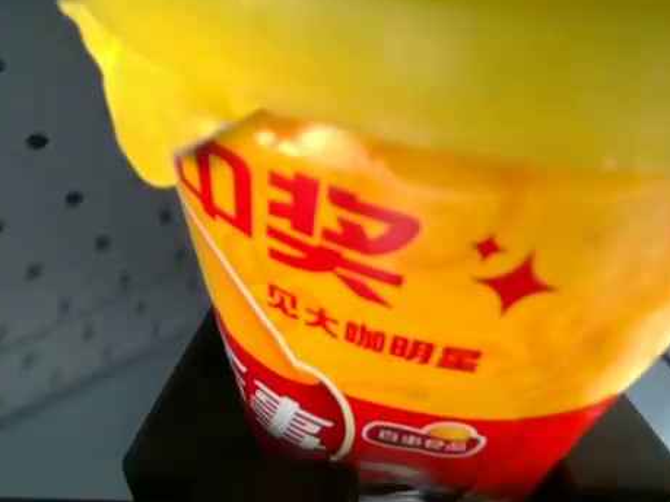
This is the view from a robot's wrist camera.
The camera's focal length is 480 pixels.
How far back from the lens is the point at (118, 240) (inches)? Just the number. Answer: 6.0
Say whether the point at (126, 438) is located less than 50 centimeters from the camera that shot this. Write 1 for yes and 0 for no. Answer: 1
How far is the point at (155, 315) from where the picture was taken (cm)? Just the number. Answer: 20.1
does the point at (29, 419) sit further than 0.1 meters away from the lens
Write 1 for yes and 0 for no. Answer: 1
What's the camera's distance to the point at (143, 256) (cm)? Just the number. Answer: 16.6
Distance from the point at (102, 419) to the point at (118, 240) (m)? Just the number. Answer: 0.107
